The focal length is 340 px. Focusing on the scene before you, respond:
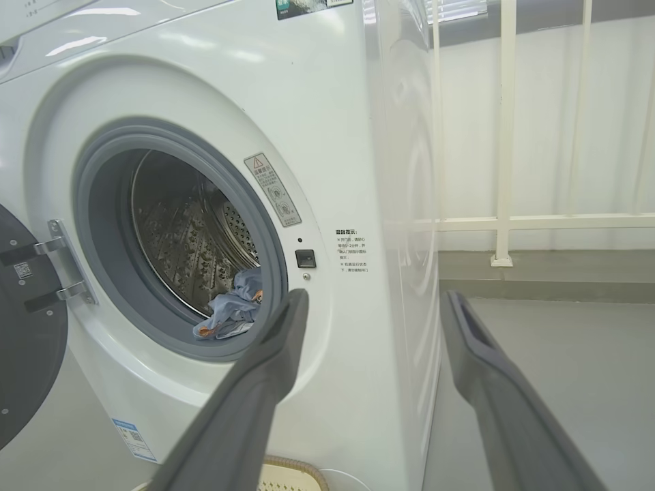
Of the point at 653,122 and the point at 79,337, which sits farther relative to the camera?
the point at 653,122

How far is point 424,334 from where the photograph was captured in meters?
0.54

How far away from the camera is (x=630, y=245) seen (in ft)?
3.44

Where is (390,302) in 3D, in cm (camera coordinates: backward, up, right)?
(-34.1, -5.9, 6.5)

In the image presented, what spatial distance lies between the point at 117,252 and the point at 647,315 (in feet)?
4.18

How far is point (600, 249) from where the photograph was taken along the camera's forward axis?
109.9 centimetres

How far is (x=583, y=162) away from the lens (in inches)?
39.52

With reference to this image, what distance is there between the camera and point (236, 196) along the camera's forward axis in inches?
14.91

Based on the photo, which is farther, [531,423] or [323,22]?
[323,22]

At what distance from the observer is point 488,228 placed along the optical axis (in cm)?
112.4

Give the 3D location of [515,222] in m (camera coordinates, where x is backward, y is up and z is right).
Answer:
(-1.089, 0.080, 0.637)

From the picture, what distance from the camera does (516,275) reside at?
3.430 feet

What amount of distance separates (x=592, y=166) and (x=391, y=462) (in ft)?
3.61

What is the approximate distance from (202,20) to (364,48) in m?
0.15

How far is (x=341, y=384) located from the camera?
400 millimetres

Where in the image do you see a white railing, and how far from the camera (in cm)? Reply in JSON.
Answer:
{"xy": [505, 142], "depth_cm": 103.2}

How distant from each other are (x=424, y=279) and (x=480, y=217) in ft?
2.53

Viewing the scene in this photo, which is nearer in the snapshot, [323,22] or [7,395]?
[323,22]
